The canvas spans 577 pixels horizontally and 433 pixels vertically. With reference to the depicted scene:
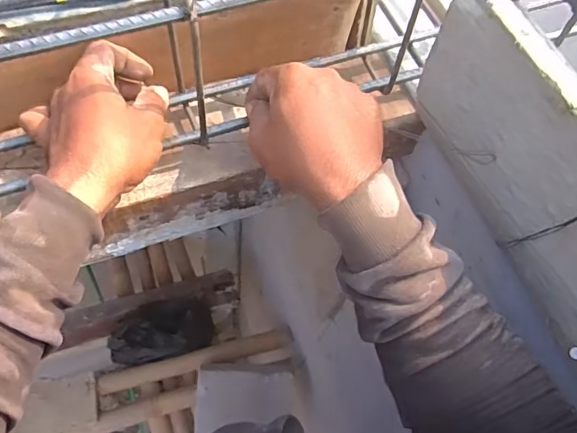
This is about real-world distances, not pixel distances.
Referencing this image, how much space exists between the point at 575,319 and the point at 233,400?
1100 millimetres

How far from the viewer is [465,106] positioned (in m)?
0.386

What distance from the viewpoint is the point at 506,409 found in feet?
1.051

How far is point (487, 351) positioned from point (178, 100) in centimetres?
32.4

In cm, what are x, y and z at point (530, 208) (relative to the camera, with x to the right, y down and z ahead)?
(17.1, -0.6, 34.8)

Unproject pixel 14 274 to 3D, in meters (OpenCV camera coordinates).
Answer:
(-0.165, 0.035, 0.282)

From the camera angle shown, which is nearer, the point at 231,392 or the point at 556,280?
the point at 556,280

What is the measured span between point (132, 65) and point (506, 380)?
0.374 m

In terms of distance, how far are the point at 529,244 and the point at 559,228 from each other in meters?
0.039

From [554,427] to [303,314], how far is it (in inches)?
43.89

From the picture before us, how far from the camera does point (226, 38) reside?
44.3 cm

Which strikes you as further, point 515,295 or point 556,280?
point 515,295

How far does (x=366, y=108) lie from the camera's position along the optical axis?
36.2cm

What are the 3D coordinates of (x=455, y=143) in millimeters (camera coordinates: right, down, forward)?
(141, -62, 412)

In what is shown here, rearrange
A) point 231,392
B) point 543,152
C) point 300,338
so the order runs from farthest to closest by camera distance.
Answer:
point 300,338
point 231,392
point 543,152

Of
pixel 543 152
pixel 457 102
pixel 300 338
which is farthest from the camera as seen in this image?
pixel 300 338

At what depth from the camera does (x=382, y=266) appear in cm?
32.0

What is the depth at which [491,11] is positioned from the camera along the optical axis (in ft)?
1.076

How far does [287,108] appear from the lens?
33.6 centimetres

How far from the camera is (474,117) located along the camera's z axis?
0.378 meters

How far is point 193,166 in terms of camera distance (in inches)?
17.07

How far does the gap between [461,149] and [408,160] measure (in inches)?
5.07

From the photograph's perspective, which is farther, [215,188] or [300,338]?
[300,338]
